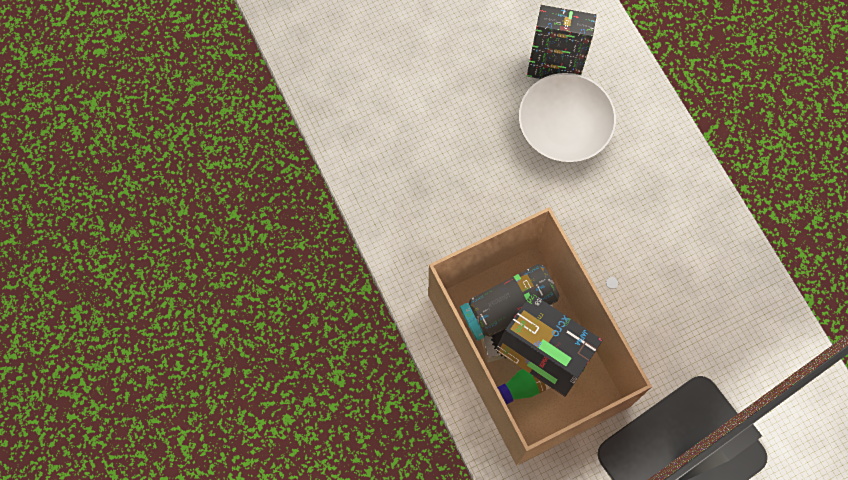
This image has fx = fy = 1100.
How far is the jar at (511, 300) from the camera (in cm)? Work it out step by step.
Actual size ≈ 13.8 cm
Edge pixels: (468, 323), (552, 280)
Apparent size = sqrt((552 - 468)^2 + (323 - 280)^2) = 94 px
Distance from the camera = focal length * actual size / apparent size = 1100 * 13.8 / 94 = 161.5 cm
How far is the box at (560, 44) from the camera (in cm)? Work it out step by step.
Actual size ≈ 8.9 cm
Edge pixels: (533, 40), (588, 50)
Apparent size = sqrt((588 - 533)^2 + (50 - 40)^2) = 56 px
Distance from the camera = focal length * actual size / apparent size = 1100 * 8.9 / 56 = 174.8 cm
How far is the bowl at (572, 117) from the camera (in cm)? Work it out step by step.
Actual size ≈ 15.8 cm
Edge pixels: (519, 117), (615, 117)
Apparent size = 615 - 519 = 96 px
Distance from the camera = focal length * actual size / apparent size = 1100 * 15.8 / 96 = 181.0 cm
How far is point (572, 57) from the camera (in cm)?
178.2
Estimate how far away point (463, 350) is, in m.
1.65
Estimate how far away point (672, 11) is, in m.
2.99
